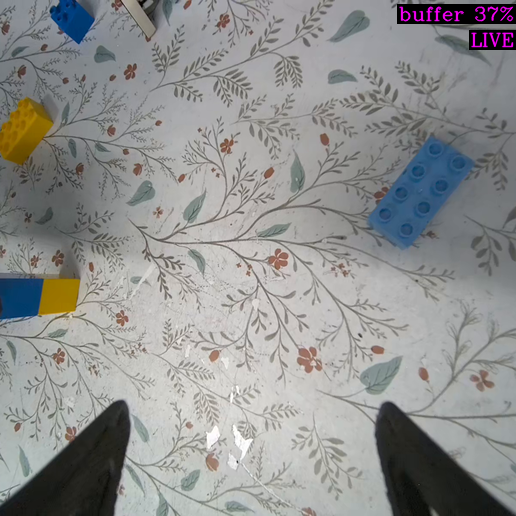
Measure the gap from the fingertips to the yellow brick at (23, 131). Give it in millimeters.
381
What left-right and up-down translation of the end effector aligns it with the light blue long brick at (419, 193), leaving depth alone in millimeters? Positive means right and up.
(107, 36)
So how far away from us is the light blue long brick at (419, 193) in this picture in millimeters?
190
